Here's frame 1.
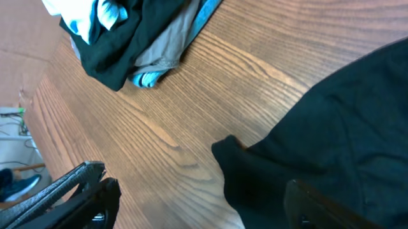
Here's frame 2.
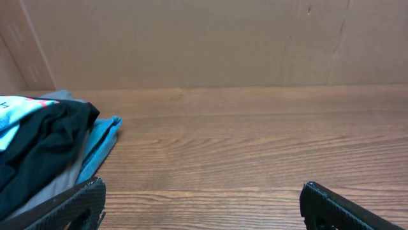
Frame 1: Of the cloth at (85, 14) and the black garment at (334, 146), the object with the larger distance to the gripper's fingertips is the cloth.
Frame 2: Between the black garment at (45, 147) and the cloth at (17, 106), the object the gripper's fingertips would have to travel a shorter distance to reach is the black garment.
